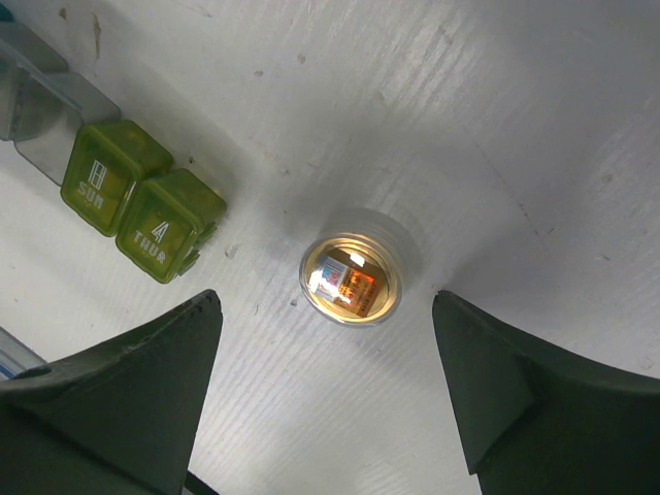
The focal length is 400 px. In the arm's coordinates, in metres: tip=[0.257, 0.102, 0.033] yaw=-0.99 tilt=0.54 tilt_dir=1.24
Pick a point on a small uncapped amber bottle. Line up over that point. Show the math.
Small uncapped amber bottle: at (351, 281)
Spot straight below the gripper: (328, 296)
Gap right in the image ≈ 0.009 m
Gap up in the image ≈ 0.008 m
Image right, in the arm's axes = (cos(yaw), sin(yaw)) = (cos(-0.99), sin(-0.99)) = (0.549, -0.836)
Image up, in the arm's axes = (-sin(yaw), cos(yaw)) = (0.836, 0.549)
Move = gap right · image right + gap up · image up = 0.009 · (0.549, -0.836) + 0.008 · (0.836, 0.549) = (0.012, -0.003) m
Target = tip + move = (0.257, 0.102) + (0.012, -0.003) = (0.269, 0.099) m
Distance to move = √(0.012² + (-0.003)²) = 0.012 m
Lined up before the move (within 0.02 m)? 0.012 < 0.02, so yes
